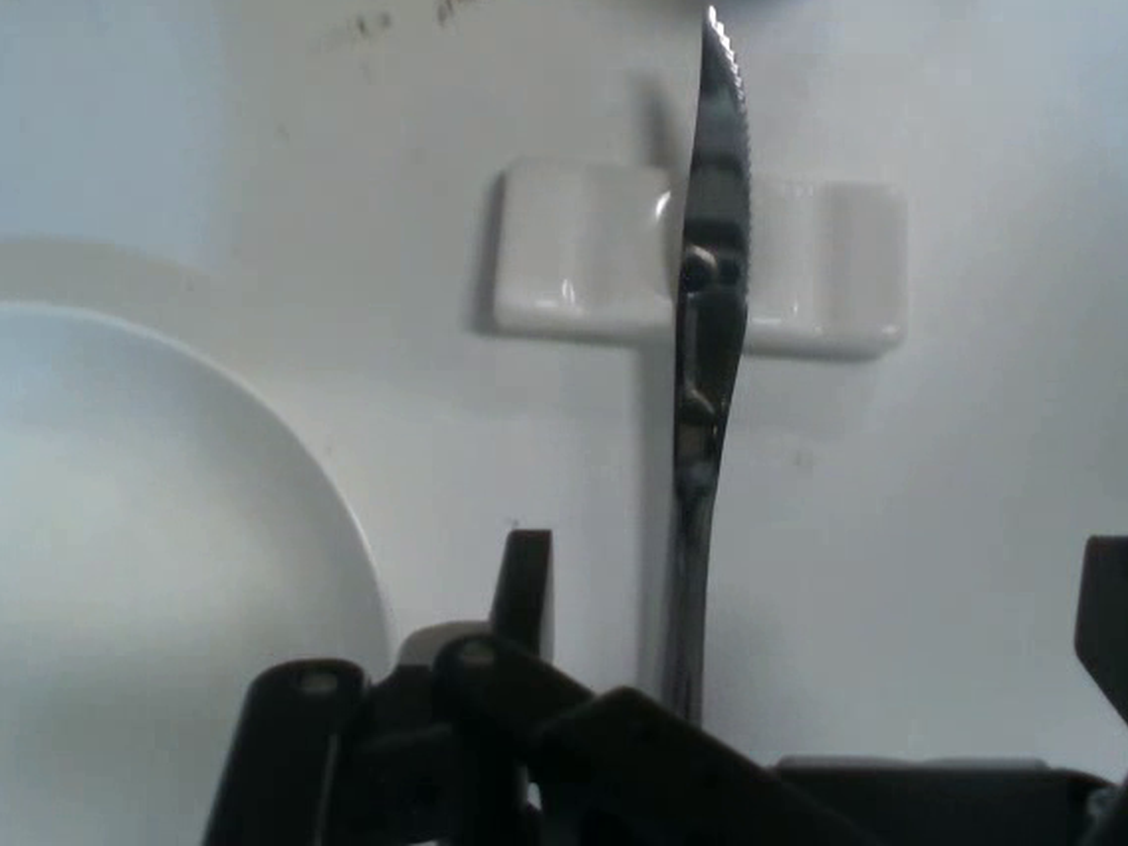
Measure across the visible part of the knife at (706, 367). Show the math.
Physical size ≈ 1.5 cm
Endpoints: (675, 366), (739, 369)
Apparent size = √((739 − 675)² + (369 − 366)²) = 64 px
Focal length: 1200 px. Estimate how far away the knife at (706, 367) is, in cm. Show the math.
Depth = focal length × physical size / apparent size = 1200 × 1.5 / 64 = 28.1 cm
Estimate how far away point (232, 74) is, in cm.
30.2
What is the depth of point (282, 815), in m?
0.100
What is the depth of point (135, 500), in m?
0.286
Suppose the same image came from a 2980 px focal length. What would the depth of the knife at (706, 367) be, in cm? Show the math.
Depth = focal length × physical size / apparent size = 2980 × 1.5 / 64 = 69.8 cm
